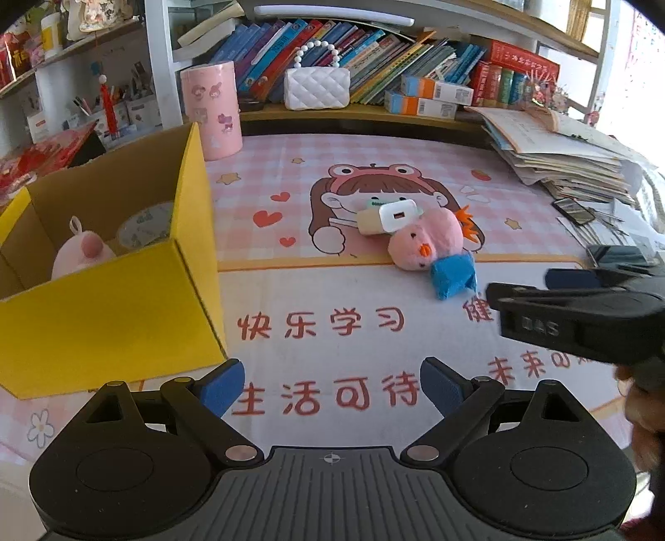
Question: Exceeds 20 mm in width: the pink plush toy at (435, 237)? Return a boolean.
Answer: True

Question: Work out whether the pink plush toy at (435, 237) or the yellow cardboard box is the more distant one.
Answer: The pink plush toy

